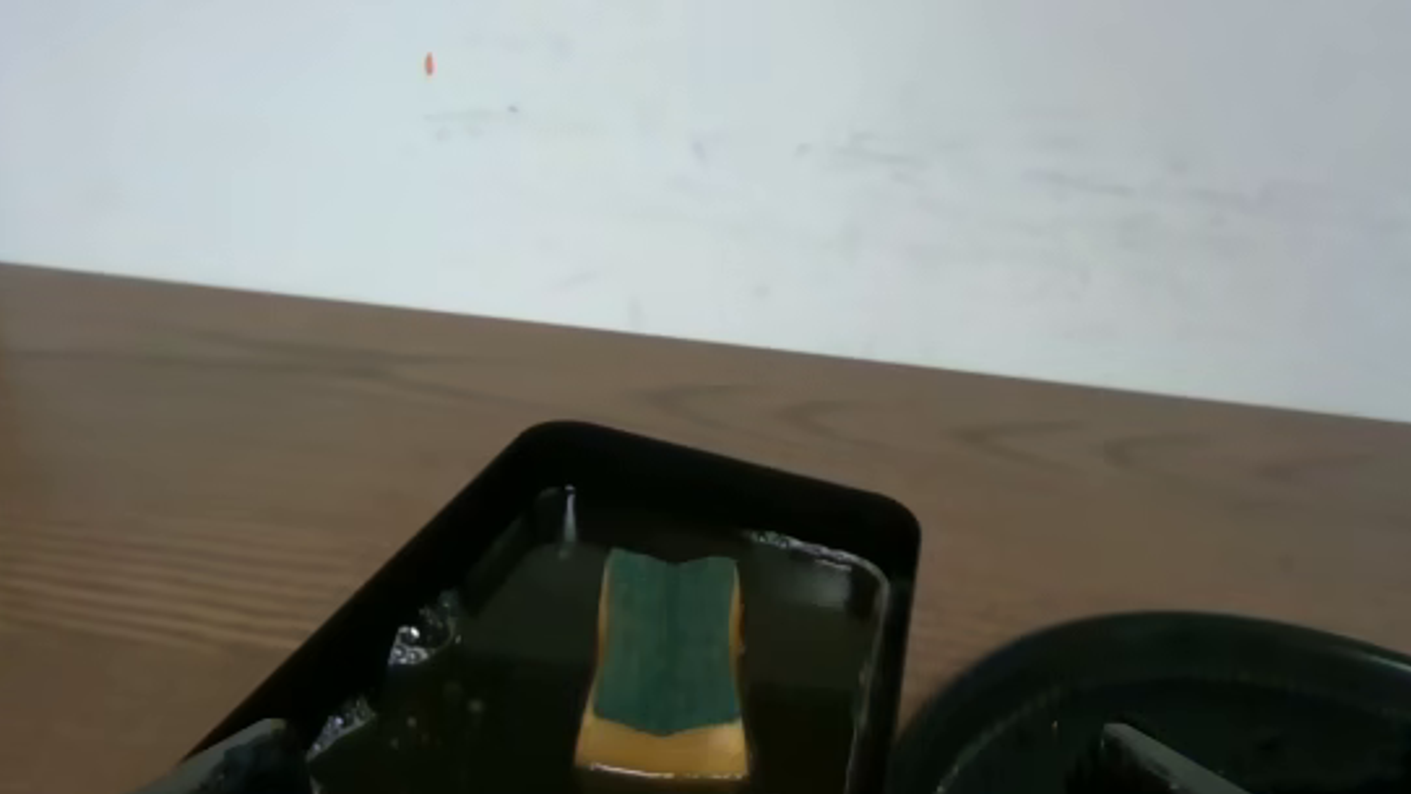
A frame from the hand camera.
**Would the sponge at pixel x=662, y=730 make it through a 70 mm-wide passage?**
Yes

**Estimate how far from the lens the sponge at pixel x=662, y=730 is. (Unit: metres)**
0.269 m

